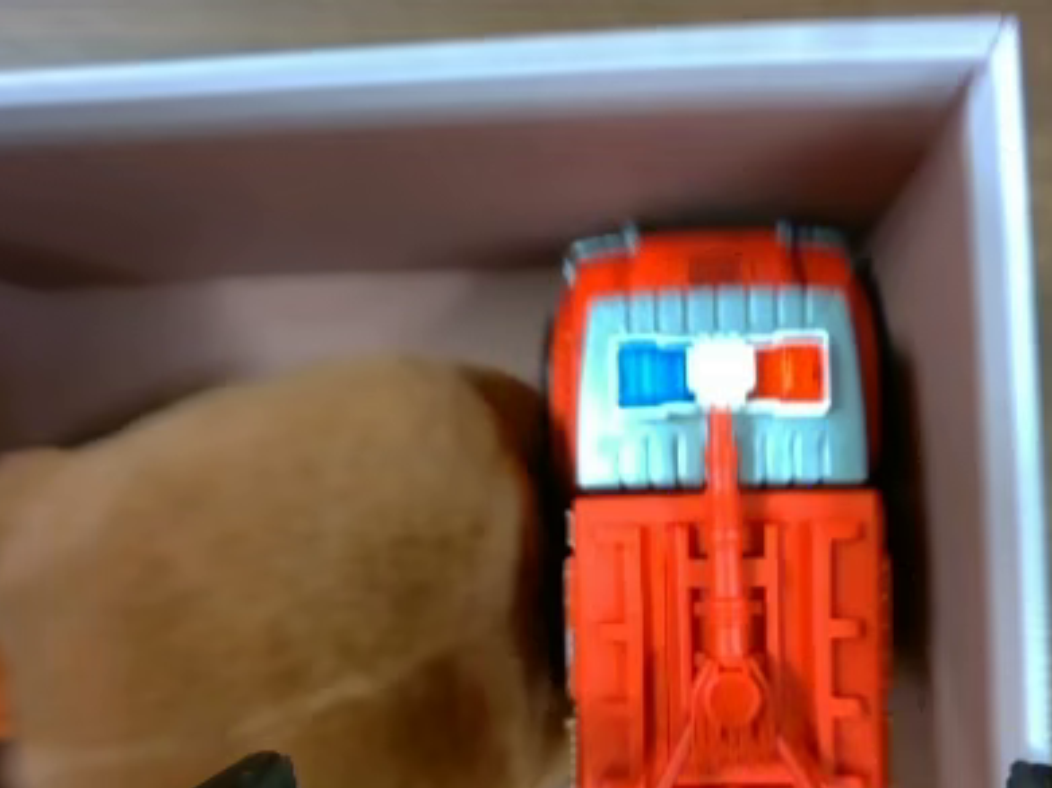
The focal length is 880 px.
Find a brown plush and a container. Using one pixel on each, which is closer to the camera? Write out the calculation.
Brown plush: at (254, 587), depth: about 11.9 cm
Container: at (98, 238), depth: about 16.1 cm
Depths: 11.9 < 16.1
Closer: brown plush
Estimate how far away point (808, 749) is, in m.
0.120
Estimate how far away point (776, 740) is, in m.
0.120
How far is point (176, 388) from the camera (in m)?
0.196
